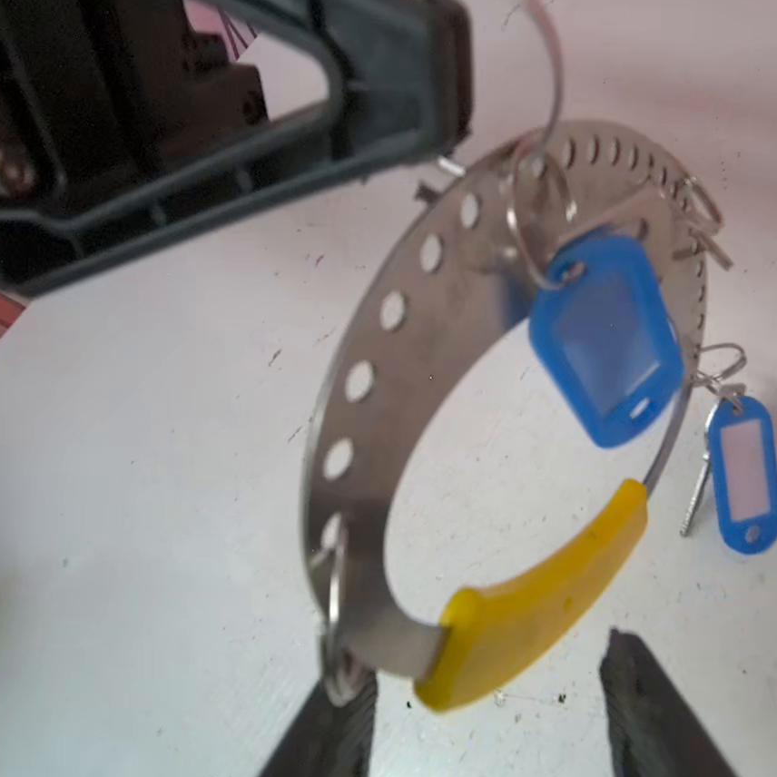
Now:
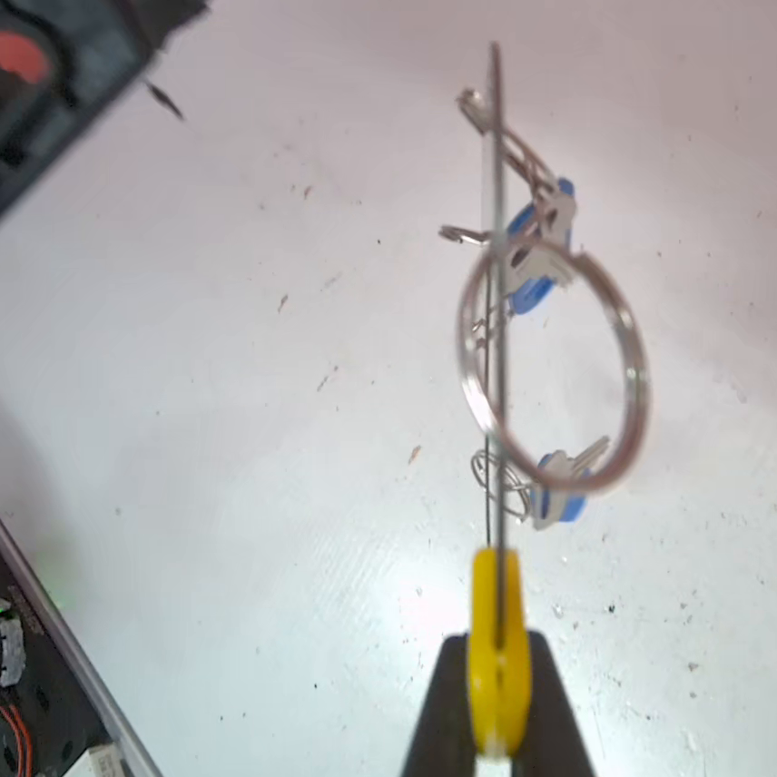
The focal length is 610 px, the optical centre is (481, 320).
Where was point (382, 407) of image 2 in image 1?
hidden
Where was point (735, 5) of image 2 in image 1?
[726, 98]
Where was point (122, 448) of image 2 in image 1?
[89, 497]
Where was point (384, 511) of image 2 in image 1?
hidden
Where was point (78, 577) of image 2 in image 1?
[4, 634]
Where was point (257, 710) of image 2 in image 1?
out of view
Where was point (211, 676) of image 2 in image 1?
[102, 761]
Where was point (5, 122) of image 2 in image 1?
moved
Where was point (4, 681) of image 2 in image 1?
out of view
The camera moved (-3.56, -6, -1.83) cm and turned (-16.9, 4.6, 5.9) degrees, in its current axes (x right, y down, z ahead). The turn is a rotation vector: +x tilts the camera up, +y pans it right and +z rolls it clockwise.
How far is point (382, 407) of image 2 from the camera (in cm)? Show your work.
Match in image 1: hidden, so can't triangulate
Depth ≈ 31.6 cm
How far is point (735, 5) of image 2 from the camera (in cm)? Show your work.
Match in image 1: (726, 98)
Lens distortion: small, but non-square pixels can throw off triangulation
Depth ≈ 28.0 cm
